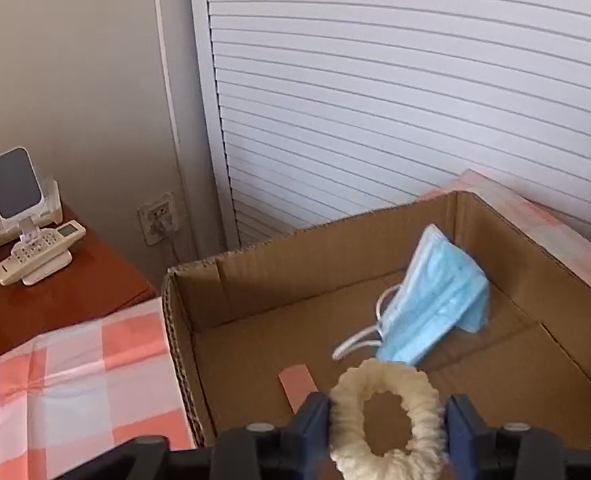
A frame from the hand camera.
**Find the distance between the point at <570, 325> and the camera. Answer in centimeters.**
31.0

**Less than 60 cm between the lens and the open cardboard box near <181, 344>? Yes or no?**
yes

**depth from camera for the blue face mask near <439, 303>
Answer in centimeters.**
29.4

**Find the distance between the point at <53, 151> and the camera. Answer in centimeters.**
83.5

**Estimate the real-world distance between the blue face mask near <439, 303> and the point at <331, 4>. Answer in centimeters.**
50.1

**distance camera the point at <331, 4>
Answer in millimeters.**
642

